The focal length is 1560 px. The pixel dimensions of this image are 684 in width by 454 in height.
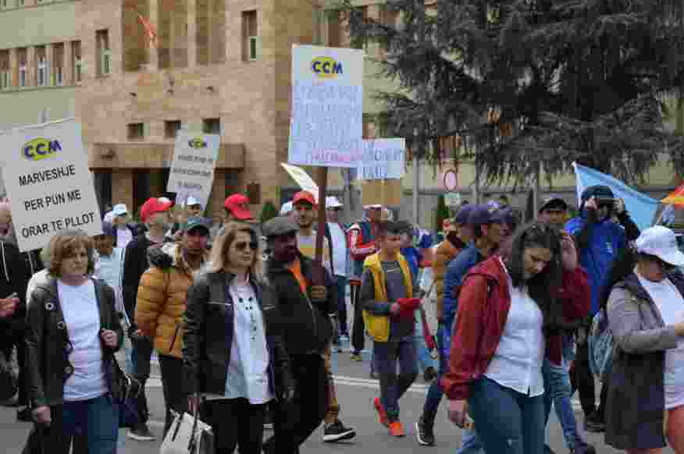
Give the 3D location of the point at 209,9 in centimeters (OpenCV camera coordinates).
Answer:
(-505, -830, 5929)

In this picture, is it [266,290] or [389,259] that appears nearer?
[266,290]

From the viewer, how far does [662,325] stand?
24.6ft

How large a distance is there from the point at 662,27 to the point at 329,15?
8202 millimetres

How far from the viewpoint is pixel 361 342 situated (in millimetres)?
16717

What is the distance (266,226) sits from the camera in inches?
376

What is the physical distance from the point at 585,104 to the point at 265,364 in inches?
1080

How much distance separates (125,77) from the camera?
60832mm

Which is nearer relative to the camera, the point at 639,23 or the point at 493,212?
the point at 493,212

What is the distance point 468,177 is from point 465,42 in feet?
52.8

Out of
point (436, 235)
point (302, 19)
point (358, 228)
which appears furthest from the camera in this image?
point (302, 19)

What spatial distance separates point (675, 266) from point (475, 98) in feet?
95.0

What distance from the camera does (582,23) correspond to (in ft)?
110

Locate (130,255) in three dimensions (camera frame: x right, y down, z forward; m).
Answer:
(-1.60, 0.22, 11.73)

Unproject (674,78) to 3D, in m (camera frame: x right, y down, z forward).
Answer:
(7.27, -3.25, 34.12)

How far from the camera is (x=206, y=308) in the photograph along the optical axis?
7868 millimetres

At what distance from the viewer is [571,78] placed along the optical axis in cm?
3466

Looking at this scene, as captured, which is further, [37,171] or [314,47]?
[314,47]

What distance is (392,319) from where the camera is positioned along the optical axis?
470 inches

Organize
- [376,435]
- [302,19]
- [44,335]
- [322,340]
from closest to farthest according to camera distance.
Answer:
[44,335] < [322,340] < [376,435] < [302,19]

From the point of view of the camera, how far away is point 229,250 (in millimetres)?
7984

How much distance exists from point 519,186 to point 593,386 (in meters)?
24.4

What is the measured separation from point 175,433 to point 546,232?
6.84ft
